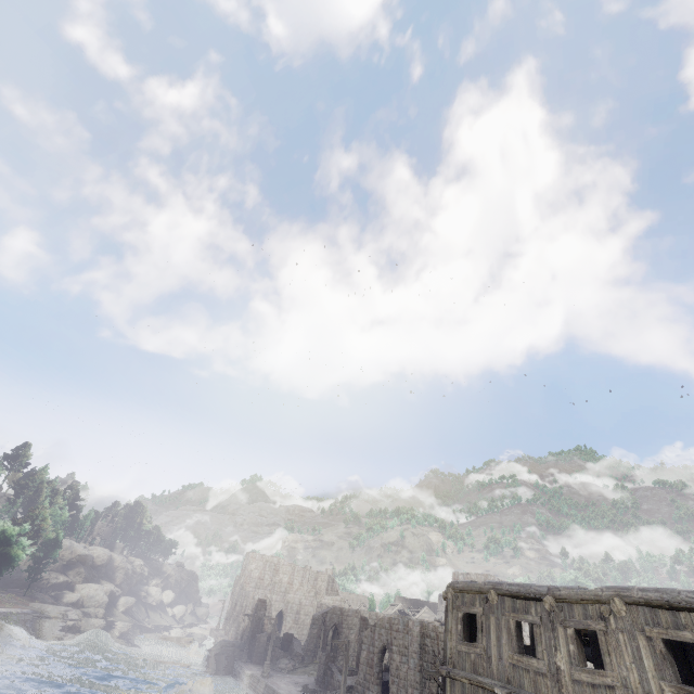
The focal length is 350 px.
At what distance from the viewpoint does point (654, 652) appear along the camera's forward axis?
30.5 feet

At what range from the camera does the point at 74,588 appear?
76.6 meters

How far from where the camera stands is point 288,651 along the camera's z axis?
47.8 m

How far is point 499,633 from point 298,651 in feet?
149

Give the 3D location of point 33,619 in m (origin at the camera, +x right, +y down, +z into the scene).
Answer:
(-45.77, 39.76, 50.59)

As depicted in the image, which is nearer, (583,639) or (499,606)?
(499,606)

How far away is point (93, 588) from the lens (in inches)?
3120

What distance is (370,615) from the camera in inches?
2012

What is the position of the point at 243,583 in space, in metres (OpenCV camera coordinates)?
(-18.80, 43.02, 63.00)

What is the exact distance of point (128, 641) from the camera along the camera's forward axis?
206 ft

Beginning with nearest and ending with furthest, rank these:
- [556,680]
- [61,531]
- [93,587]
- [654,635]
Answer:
[654,635]
[556,680]
[61,531]
[93,587]

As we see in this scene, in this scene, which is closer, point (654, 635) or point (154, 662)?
point (654, 635)

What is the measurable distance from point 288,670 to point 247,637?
9.78m

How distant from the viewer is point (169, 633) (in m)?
75.4

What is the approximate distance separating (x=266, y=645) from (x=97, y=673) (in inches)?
726

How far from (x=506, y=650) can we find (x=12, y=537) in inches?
2562

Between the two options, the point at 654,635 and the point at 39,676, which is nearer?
the point at 654,635

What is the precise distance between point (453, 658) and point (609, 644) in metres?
6.06

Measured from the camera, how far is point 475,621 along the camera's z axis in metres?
14.9

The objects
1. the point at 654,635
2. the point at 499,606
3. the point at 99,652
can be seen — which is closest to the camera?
the point at 654,635

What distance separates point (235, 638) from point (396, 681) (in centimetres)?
3954

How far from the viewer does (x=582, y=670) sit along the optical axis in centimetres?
1028

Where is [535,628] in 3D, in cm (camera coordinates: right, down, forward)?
(641, 959, 1182)
